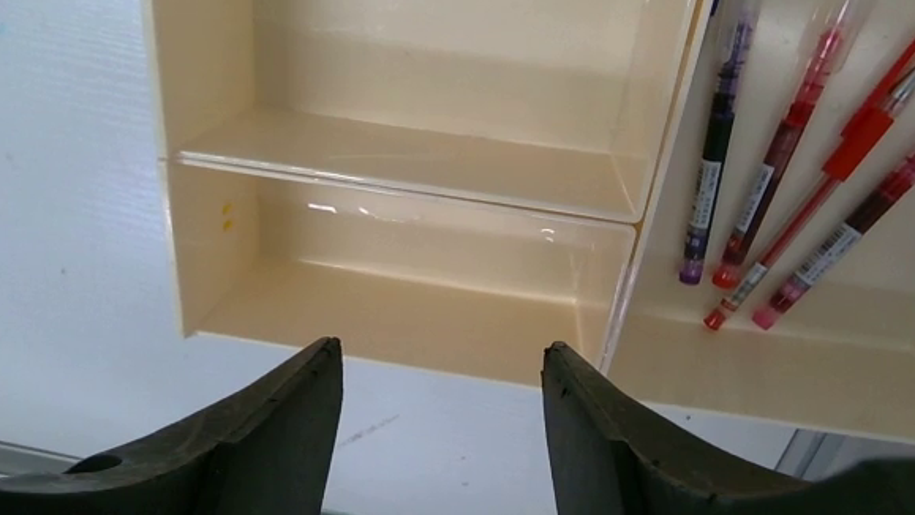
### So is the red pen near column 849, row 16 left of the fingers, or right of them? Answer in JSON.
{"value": "right"}

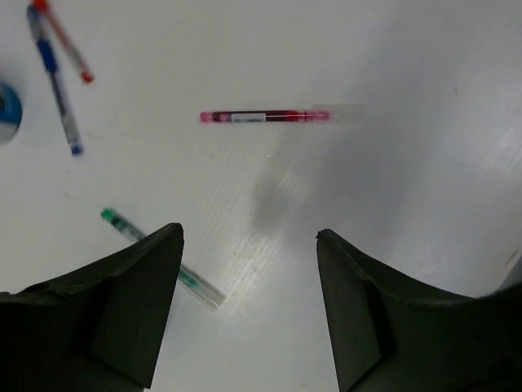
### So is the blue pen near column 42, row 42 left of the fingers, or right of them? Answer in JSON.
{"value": "left"}

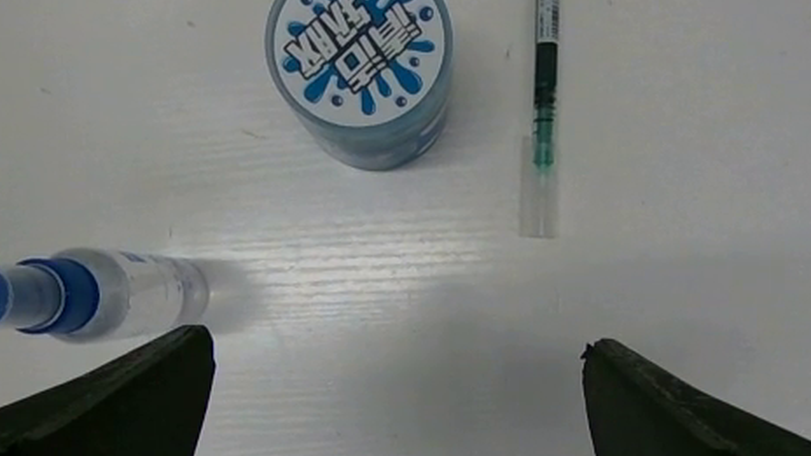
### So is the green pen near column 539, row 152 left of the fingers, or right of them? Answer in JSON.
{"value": "right"}

